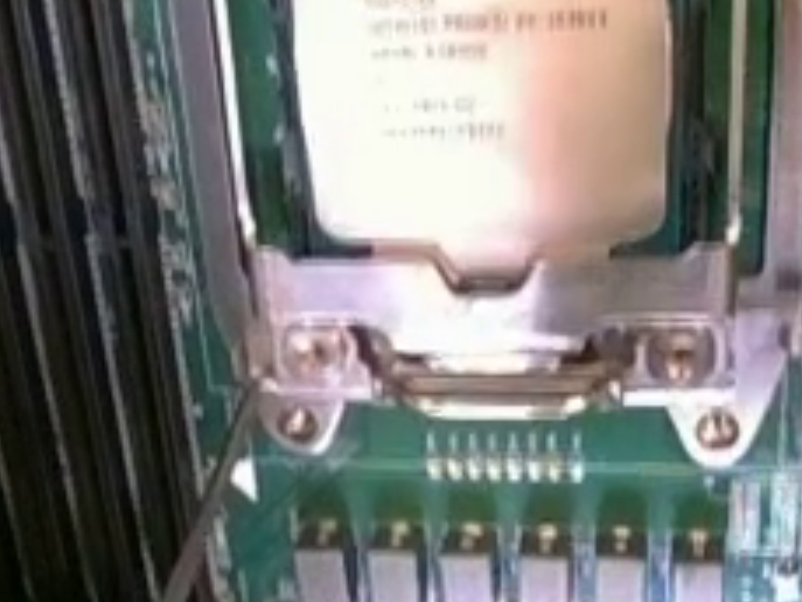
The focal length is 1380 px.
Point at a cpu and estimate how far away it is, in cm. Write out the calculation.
Pixel: (485, 71)
Opposite edges: (292, 79), (670, 62)
Apparent size = sqrt((670 - 292)^2 + (79 - 62)^2) = 378 px
True size: about 4.4 cm
Distance = focal length * true size / apparent size = 1380 * 4.4 / 378 = 16.1 cm
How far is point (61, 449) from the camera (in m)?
0.201
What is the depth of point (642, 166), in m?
0.161
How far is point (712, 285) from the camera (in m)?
0.167
